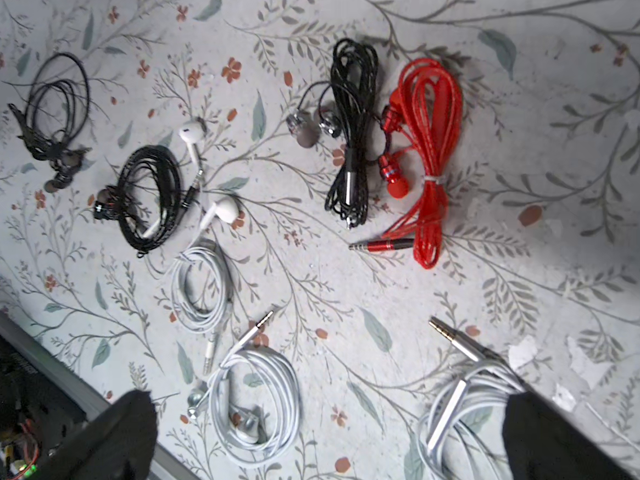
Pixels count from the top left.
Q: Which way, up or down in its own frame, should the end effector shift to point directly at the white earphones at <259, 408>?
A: It's down.
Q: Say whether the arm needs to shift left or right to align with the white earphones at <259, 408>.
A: Pretty sure it's left.
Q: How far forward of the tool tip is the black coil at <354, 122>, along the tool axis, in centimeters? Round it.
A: The black coil at <354, 122>: 14 centimeters.
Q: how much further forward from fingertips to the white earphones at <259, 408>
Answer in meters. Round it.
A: It's 0.10 meters.
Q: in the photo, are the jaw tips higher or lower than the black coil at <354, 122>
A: The jaw tips are lower in the photo.
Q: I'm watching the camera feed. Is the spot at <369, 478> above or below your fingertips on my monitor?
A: In the frame, the spot at <369, 478> is below the fingertips.
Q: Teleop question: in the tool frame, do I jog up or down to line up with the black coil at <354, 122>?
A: It's up.
